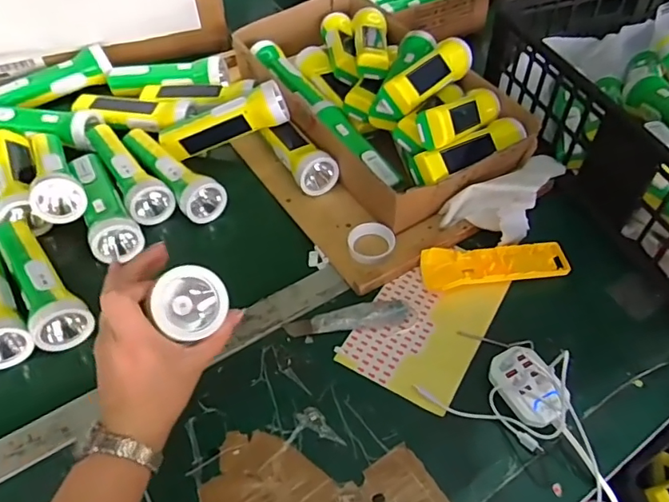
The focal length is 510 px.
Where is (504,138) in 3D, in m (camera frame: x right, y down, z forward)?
(0.216, -0.141, 0.636)

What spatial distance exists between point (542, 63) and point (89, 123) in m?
0.588

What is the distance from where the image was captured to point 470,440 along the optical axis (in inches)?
17.69

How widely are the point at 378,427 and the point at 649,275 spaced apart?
0.353 metres

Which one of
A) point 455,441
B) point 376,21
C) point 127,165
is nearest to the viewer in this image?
point 455,441

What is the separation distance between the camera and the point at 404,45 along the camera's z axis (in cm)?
70.5

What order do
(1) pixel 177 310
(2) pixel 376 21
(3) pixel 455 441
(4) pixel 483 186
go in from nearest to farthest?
(1) pixel 177 310, (3) pixel 455 441, (4) pixel 483 186, (2) pixel 376 21

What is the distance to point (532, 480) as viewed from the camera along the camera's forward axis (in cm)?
42.4

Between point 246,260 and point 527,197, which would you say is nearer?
point 527,197

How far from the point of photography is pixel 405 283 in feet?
1.860

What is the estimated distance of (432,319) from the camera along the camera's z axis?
0.533m

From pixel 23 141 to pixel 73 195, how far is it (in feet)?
0.623

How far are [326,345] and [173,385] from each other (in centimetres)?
18.5

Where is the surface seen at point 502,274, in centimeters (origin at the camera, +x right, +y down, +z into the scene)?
(18.4, 2.6, 54.4)

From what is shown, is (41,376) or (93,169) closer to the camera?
(41,376)

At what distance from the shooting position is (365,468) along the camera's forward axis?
1.440ft

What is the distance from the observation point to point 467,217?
59.4 centimetres

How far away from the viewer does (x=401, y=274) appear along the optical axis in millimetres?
571

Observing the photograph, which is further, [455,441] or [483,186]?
[483,186]

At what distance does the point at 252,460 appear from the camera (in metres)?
0.447

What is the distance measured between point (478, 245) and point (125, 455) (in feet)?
1.388

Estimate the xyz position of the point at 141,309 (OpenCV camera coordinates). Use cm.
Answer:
(-13.0, 4.1, 35.9)

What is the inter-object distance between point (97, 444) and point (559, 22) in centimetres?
79.1
